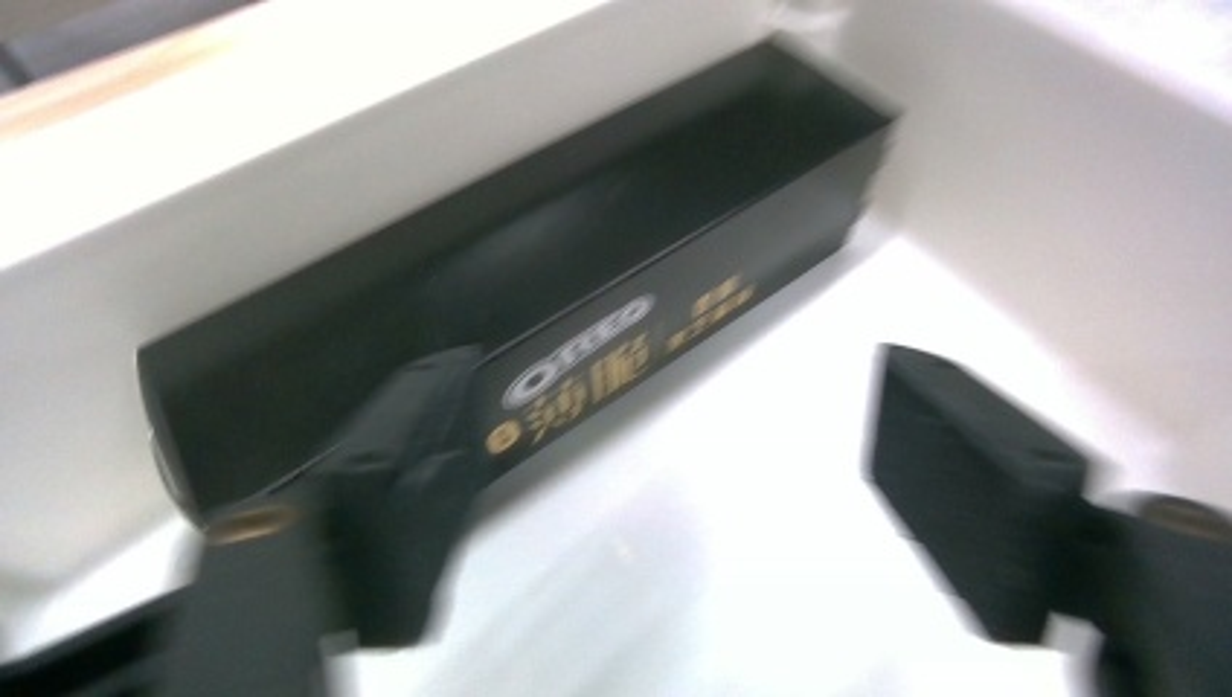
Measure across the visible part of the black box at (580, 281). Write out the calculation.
Real span ≈ 18.6 cm
Endpoints: (168, 486), (884, 131)
Apparent span = √((884 − 168)² + (486 − 131)²) = 799 px
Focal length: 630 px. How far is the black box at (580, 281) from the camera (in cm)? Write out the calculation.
Distance from the camera = focal length × real span / apparent span = 630 × 18.6 / 799 = 14.7 cm
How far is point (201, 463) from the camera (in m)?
0.121
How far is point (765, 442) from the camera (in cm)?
17.8
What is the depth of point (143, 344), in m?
0.137
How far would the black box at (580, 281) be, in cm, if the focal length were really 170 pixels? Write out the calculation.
Distance from the camera = focal length × real span / apparent span = 170 × 18.6 / 799 = 4.0 cm
